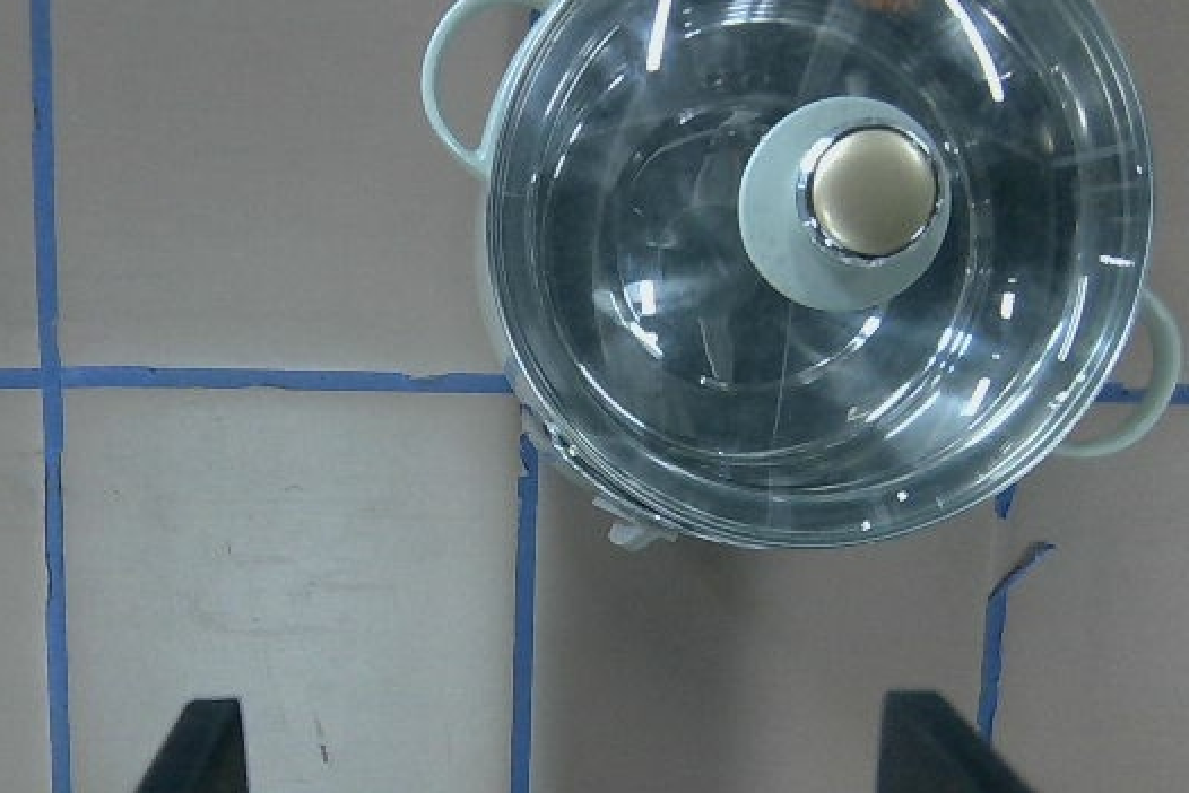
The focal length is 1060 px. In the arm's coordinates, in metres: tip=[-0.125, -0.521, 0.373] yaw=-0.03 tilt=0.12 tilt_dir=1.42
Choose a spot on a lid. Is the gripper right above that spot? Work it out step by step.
Lid: pixel (819, 204)
Going straight down, the gripper lands at: (515, 475)
Error right in the image ≈ 0.090 m
Error up in the image ≈ 0.102 m
Image right, in the arm's axes = (cos(yaw), sin(yaw)) = (cos(-0.03), sin(-0.03)) = (1.000, -0.030)
Image up, in the arm's axes = (-sin(yaw), cos(yaw)) = (0.030, 1.000)
Move = error right × image right + error up × image up = 0.090 × (1.000, -0.030) + 0.102 × (0.030, 1.000) = (0.093, 0.099) m
New position = tip + move = (-0.125, -0.521) + (0.093, 0.099) = (-0.032, -0.422) m
Distance to move = √(0.093² + 0.099²) = 0.136 m
Lined up (within 0.02 m)? 0.136 ≥ 0.02, so no
